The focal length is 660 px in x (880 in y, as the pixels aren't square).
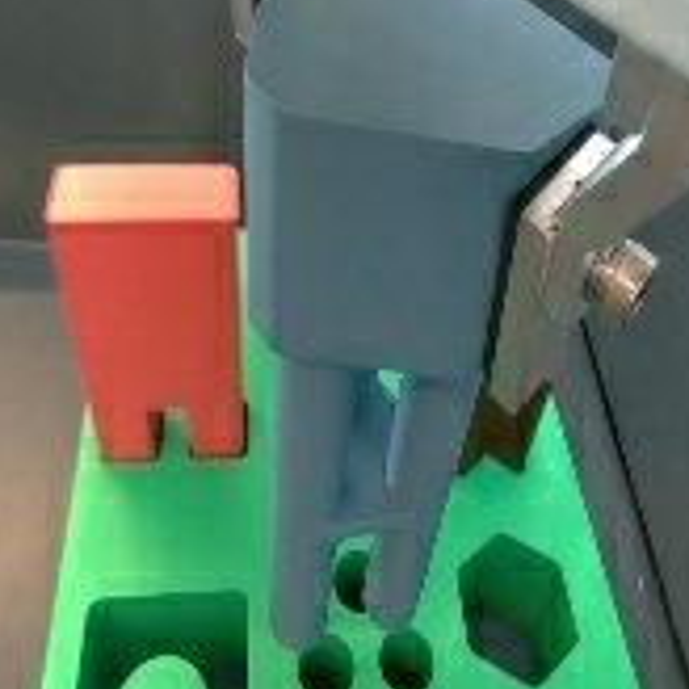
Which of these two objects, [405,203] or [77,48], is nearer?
[405,203]

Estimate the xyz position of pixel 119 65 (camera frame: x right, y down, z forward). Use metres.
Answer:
(-0.134, -0.125, 0.400)

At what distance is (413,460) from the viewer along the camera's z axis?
17.6cm

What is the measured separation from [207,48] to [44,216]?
0.452 feet

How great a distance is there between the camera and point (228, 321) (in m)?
0.257

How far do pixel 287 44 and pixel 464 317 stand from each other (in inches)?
2.02

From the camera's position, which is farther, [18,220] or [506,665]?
[18,220]

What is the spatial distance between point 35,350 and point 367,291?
12.62 inches

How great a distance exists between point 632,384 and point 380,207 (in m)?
0.326

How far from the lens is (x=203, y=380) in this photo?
27.2 cm

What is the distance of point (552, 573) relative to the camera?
0.947 feet

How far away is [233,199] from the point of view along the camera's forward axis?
9.33 inches

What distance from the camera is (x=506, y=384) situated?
13.5 cm

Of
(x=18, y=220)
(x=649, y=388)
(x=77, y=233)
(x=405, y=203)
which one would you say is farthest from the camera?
(x=18, y=220)

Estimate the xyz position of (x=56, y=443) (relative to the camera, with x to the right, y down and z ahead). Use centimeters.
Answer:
(-15.5, 4.0, 35.7)

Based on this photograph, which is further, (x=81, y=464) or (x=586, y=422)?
(x=586, y=422)

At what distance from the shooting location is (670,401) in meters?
0.370

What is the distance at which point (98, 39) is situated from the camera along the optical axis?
0.393m

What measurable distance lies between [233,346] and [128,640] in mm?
105

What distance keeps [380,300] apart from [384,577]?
0.097 meters

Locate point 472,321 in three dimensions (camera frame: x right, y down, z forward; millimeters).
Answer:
(26, -3, 131)

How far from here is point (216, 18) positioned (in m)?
0.392

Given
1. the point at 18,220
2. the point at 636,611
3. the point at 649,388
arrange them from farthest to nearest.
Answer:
1. the point at 18,220
2. the point at 649,388
3. the point at 636,611
